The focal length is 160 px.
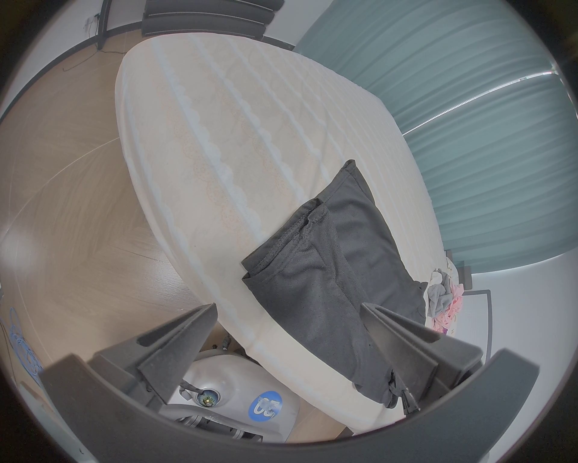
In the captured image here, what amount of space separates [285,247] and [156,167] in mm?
164

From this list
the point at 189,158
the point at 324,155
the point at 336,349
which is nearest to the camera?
the point at 189,158

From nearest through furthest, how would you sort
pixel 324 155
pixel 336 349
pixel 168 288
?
pixel 336 349 → pixel 324 155 → pixel 168 288

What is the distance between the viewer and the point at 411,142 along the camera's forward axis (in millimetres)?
1077

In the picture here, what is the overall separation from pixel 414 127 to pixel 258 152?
162.9cm

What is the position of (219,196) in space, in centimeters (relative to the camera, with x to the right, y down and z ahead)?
(-7.0, -3.6, 14.8)

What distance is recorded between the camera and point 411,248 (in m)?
0.41

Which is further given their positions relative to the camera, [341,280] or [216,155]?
[341,280]

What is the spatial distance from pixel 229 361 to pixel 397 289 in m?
0.42

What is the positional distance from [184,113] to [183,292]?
1.655ft

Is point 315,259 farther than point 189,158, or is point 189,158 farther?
point 315,259

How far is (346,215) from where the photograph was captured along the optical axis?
0.24 metres

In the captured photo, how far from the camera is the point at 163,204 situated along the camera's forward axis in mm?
133

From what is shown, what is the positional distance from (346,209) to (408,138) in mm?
1542

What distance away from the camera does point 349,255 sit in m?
0.22

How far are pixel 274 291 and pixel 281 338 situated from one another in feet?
0.20

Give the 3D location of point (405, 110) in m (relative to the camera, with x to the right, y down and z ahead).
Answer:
(1.042, -1.070, 0.950)

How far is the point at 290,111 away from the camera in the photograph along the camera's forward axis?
23.0cm

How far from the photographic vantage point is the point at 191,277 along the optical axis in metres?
0.15

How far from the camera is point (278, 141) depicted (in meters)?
0.20

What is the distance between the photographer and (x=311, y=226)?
192mm

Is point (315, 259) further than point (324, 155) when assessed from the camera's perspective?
No

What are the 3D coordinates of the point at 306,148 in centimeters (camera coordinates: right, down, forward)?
(2.9, -13.0, 22.7)
